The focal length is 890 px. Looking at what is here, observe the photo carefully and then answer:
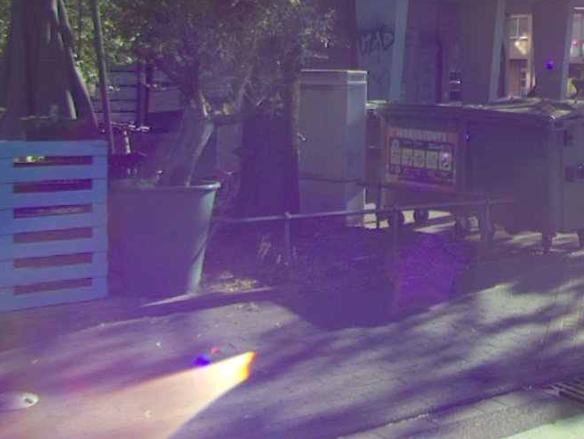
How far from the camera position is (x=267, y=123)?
7.94 m

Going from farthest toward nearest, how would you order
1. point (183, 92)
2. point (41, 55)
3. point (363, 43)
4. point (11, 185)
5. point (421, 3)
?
point (421, 3) → point (363, 43) → point (41, 55) → point (183, 92) → point (11, 185)

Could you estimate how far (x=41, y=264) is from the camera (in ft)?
24.8

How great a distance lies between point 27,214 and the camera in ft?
20.3

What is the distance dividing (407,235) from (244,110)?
2.73 meters

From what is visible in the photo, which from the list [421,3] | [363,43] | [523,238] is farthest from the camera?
[421,3]

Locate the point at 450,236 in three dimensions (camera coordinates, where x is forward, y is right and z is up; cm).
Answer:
(895, 159, -17)

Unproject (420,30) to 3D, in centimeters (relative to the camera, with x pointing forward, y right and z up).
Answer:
(2673, 389, 549)

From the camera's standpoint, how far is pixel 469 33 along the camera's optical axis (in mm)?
22201

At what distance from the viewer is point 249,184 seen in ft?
26.6

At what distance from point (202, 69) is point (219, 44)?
204 mm

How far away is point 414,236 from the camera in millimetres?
8545

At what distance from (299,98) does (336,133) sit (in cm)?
137

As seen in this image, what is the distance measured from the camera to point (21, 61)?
7715 mm

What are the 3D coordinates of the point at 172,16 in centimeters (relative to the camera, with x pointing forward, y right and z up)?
(632, -81, 135)

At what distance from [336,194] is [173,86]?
339 centimetres

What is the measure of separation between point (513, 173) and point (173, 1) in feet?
12.2

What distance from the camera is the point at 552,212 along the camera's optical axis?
782cm

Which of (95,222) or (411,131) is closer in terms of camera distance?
(95,222)

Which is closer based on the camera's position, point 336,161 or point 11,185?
point 11,185

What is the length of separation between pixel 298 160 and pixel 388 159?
5.27 ft

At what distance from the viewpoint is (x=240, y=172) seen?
7.98 meters

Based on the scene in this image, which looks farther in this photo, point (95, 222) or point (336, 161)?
point (336, 161)
